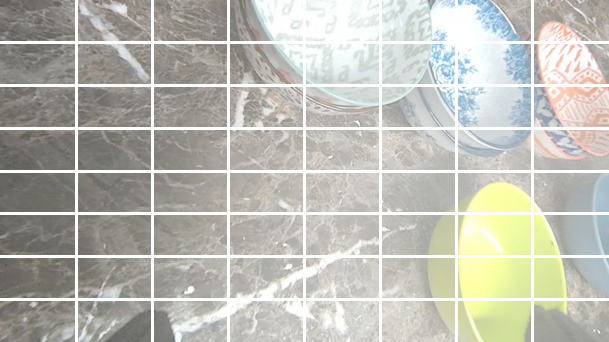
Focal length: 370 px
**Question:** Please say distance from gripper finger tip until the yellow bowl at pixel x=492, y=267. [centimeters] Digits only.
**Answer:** 23.2

